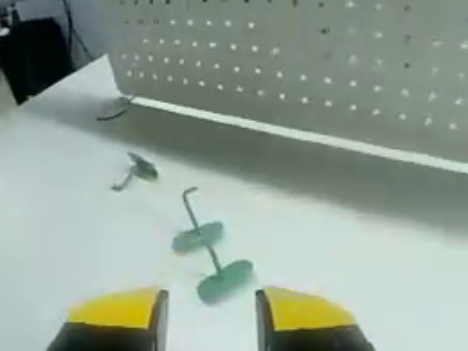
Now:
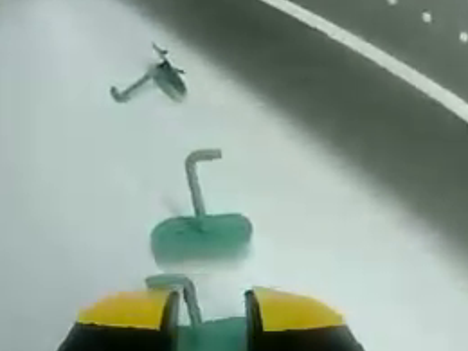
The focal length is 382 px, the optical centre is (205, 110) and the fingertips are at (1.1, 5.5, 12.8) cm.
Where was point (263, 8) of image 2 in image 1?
[192, 120]
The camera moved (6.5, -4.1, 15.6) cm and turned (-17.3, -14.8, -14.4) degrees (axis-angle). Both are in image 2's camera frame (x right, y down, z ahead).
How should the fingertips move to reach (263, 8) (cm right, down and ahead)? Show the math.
Match in image 1: (192, 120)
Lens distortion: too large to triangulate
Depth ≈ 30.6 cm
Right of the camera ≈ 4.8 cm
Down from the camera ≈ -8.5 cm
From the fingertips = (right, down, depth) − fingertips = (4.8, -8.5, 30.6) − (1.1, 5.5, 12.8) = (3.7, -14.0, 17.8) cm
If I closed now, would that point be between the fingertips? no
